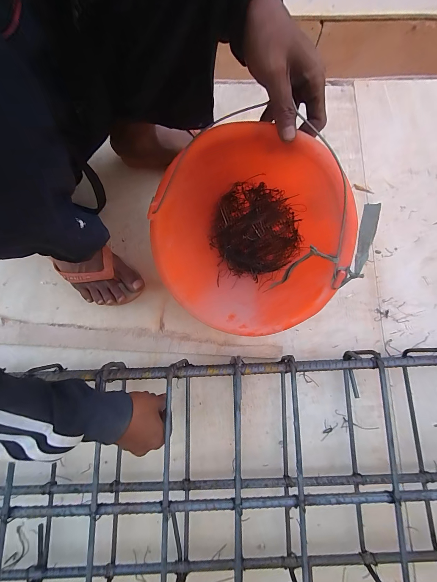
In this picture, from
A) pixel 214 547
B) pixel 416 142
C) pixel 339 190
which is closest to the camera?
pixel 339 190

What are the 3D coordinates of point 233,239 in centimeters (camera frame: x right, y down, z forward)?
(2.6, -8.9, 46.8)

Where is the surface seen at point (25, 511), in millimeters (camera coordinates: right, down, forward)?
(-229, 263, 323)

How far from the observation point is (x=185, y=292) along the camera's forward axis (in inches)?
15.13

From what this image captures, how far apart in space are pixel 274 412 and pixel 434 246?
0.43 meters

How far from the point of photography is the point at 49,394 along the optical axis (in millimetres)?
268

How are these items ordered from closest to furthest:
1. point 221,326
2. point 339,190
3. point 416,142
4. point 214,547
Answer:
point 339,190, point 221,326, point 214,547, point 416,142

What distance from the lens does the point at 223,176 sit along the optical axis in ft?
1.23

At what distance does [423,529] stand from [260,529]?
23.3 cm

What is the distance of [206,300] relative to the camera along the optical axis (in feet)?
1.31

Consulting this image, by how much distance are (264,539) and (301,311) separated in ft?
1.19

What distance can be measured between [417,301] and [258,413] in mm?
347

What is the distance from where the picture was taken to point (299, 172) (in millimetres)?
371

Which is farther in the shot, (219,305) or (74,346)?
(74,346)

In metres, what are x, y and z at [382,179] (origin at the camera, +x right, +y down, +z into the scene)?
(0.327, -0.222, 0.544)

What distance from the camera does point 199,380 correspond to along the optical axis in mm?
456

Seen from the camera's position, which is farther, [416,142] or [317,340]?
[416,142]

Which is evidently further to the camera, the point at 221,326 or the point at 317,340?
the point at 317,340

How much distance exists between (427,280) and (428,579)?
44.6 centimetres

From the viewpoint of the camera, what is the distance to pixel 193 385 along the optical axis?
45.6cm

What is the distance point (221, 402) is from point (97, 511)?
0.21 m

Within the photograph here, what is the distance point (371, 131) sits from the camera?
0.56m

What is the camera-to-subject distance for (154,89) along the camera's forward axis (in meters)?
0.33
